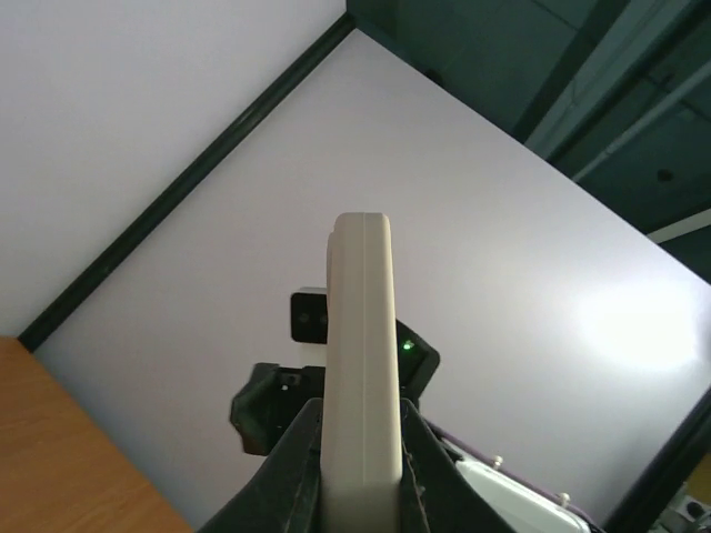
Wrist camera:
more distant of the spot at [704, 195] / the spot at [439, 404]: spot at [704, 195]
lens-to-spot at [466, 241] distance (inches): 32.8
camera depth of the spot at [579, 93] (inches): 93.0
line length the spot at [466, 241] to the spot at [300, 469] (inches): 31.6
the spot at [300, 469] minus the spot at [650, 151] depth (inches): -95.2
